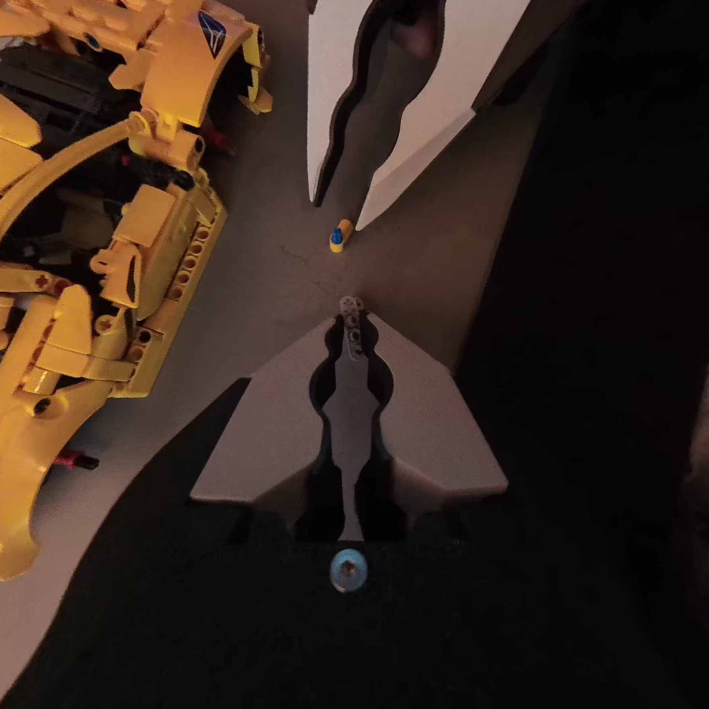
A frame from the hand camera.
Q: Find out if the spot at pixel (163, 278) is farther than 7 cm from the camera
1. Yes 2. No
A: 1. Yes
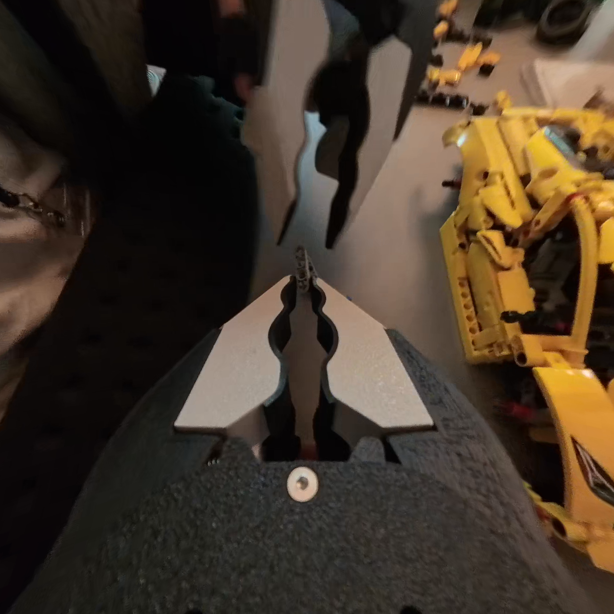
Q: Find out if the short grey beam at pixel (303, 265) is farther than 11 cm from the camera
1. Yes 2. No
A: 1. Yes
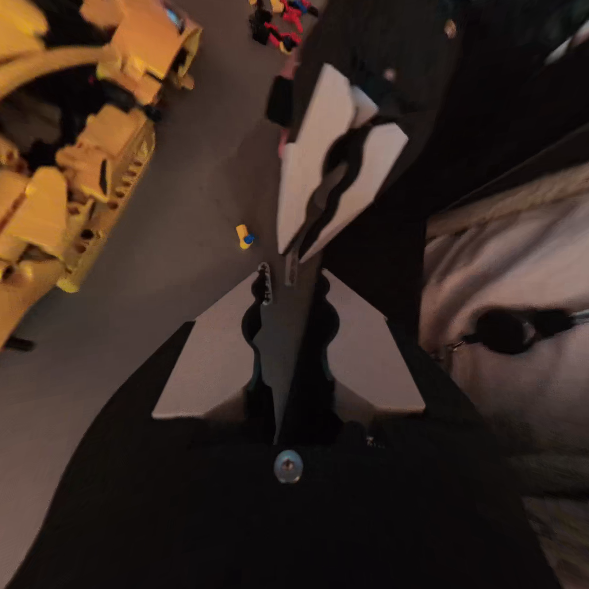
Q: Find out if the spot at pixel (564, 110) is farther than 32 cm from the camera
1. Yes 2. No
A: 2. No
